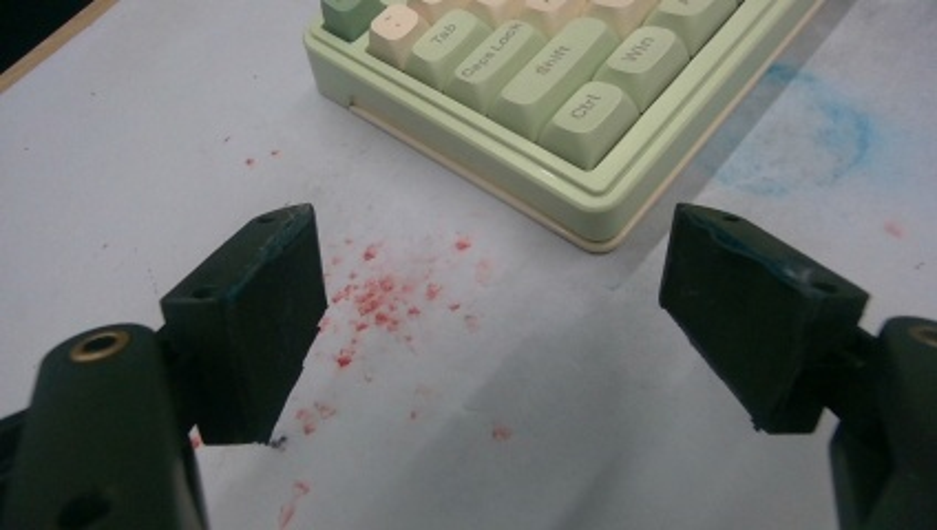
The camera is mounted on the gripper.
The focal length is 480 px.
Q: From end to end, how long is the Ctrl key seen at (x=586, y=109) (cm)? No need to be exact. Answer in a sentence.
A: Taking its longest dimension, the Ctrl key seen at (x=586, y=109) measures about 2 cm.
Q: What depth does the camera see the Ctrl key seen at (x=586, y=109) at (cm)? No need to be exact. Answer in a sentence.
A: The estimated depth of the Ctrl key seen at (x=586, y=109) from the camera is 13 cm.
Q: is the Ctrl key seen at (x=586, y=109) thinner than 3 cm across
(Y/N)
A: Y
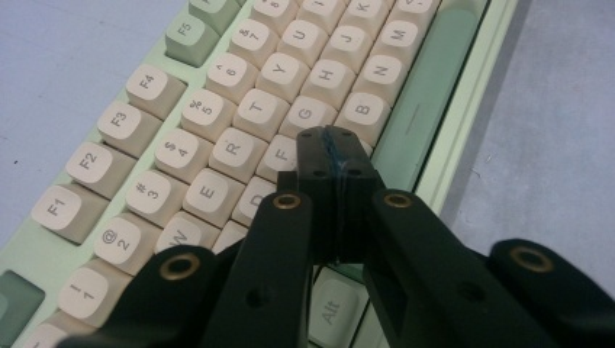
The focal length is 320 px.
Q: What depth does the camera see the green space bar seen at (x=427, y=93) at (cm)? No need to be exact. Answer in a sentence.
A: The estimated depth of the green space bar seen at (x=427, y=93) from the camera is 12 cm.
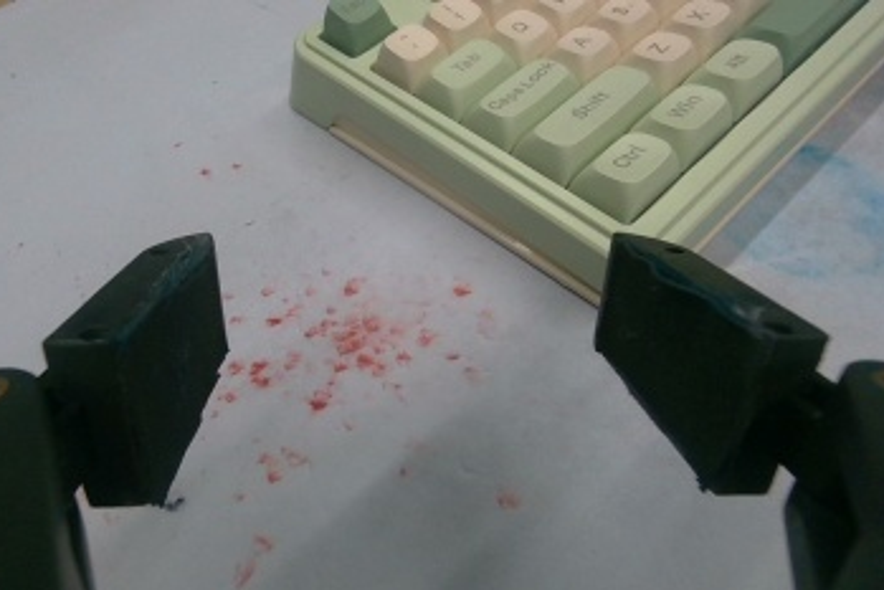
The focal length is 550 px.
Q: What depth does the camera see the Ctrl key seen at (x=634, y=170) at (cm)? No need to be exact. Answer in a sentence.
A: The estimated depth of the Ctrl key seen at (x=634, y=170) from the camera is 13 cm.
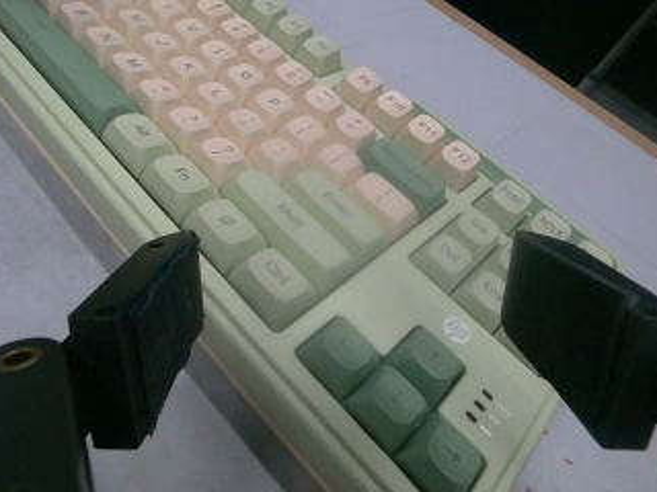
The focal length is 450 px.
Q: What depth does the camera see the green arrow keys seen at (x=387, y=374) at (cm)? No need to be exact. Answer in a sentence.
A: The estimated depth of the green arrow keys seen at (x=387, y=374) from the camera is 12 cm.
